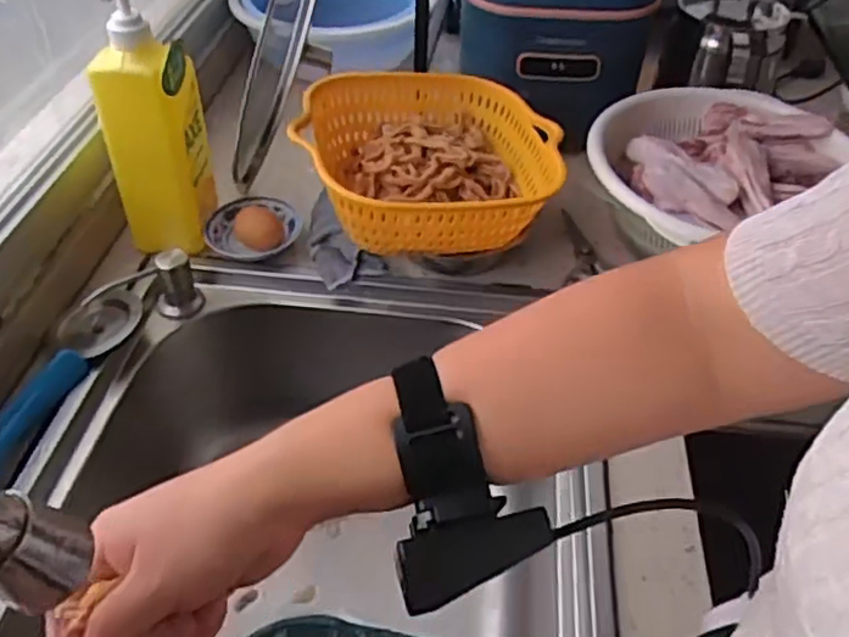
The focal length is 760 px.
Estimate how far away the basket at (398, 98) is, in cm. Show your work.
Edge pixels: (286, 135), (563, 135)
Physical size ≈ 26.8 cm
Size in the image = 563 − 286 = 277 px
Distance from the camera = focal length × physical size ÷ size in the image = 760 × 26.8 ÷ 277 = 73.5 cm
